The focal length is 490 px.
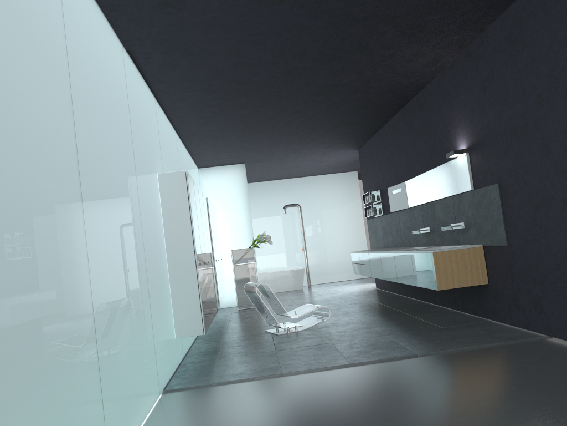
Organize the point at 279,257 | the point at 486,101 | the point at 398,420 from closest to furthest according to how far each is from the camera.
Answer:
the point at 398,420 < the point at 486,101 < the point at 279,257

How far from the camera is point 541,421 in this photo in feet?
11.0

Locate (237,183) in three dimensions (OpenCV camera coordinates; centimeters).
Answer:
(-123, -107, 1318)

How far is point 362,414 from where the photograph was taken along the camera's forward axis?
12.9 ft

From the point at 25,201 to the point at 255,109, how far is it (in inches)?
245

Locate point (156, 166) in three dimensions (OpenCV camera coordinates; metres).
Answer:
(-1.71, -0.77, 6.61)

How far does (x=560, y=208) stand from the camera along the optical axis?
5.14 metres

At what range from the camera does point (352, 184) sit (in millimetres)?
17307

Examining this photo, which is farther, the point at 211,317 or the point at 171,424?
the point at 211,317

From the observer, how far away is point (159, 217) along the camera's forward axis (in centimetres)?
640

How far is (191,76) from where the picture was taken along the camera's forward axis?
6.54 metres

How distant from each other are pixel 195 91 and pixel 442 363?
193 inches

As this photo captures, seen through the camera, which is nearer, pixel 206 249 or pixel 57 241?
pixel 57 241

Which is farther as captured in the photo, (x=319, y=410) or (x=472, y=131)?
(x=472, y=131)

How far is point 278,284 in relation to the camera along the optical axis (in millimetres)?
15737

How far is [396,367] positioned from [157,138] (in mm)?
4423

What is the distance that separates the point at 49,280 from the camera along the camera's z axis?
8.85ft

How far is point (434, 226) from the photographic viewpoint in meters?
8.56

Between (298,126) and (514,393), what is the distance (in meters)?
7.07

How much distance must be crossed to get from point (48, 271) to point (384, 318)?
6.47 metres

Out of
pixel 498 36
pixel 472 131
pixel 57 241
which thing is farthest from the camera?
pixel 472 131

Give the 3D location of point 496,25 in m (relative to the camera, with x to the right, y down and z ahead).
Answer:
(2.57, -2.39, 5.93)

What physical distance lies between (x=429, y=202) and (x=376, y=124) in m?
2.71
